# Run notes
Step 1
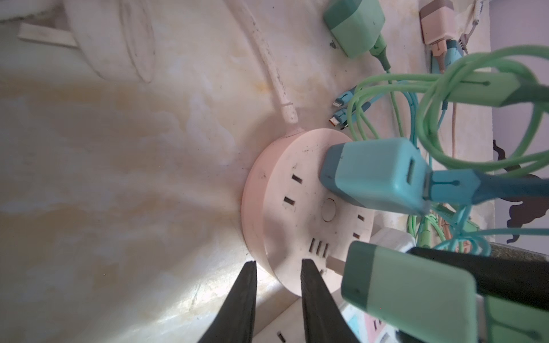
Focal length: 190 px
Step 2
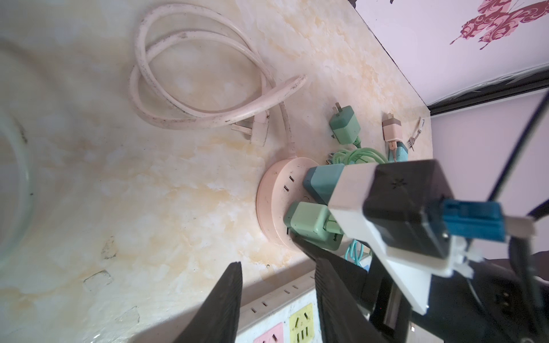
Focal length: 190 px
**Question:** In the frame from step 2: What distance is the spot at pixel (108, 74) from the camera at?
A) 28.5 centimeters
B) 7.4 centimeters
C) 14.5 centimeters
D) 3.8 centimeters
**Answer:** C

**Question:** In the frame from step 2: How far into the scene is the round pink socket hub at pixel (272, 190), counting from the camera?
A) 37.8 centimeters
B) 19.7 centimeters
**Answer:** B

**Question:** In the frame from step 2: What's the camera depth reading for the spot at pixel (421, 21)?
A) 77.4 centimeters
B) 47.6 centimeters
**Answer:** B

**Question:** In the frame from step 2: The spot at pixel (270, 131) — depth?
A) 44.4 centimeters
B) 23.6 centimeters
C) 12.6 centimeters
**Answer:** B

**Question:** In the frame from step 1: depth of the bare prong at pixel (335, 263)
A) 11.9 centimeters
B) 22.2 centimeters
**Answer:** A

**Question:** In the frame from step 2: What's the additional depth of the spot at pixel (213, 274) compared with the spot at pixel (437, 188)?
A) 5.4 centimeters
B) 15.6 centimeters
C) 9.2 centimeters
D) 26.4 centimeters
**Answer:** C

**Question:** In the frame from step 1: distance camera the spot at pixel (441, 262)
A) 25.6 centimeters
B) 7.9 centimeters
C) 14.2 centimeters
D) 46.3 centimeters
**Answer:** B

